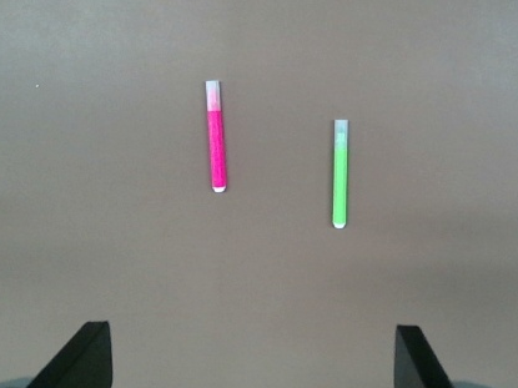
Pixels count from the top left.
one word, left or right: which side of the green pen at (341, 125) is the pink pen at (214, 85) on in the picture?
Left.
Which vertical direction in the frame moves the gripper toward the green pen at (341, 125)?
Up.
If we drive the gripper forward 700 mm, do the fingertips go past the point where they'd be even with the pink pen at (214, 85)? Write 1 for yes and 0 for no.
1
